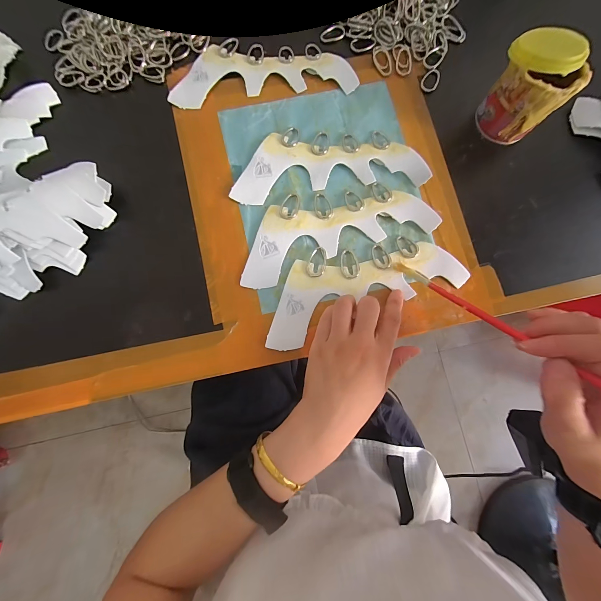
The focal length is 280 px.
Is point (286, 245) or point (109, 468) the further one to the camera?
point (109, 468)

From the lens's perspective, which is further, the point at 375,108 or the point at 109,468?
the point at 109,468

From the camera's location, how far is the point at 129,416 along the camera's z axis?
2.965 ft

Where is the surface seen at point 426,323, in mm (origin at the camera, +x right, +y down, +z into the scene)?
(133, 24, 291)

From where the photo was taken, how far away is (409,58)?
34.4 centimetres

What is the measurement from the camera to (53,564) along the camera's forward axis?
847 mm

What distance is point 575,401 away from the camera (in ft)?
0.58

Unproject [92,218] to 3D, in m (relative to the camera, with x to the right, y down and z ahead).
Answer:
(-0.216, -0.085, 0.288)

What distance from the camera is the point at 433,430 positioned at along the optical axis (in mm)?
1008

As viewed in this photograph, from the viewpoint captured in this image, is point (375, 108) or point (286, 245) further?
point (375, 108)

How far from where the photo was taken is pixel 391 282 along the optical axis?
29.7 centimetres

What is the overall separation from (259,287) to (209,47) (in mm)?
309

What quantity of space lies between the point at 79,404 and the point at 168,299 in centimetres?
13.1

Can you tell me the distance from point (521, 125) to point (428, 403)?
950 millimetres

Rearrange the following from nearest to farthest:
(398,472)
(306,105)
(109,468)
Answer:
1. (306,105)
2. (398,472)
3. (109,468)

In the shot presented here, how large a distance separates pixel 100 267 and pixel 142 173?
4.48 inches

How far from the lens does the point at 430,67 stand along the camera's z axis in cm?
34.4

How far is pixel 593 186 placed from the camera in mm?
330

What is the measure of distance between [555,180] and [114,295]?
52.0 centimetres

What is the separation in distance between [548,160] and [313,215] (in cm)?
28.9

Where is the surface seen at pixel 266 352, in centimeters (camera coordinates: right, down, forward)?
(-3.5, 5.3, 28.3)

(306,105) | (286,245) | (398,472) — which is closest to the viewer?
(286,245)

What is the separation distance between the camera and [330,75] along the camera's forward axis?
13.15 inches
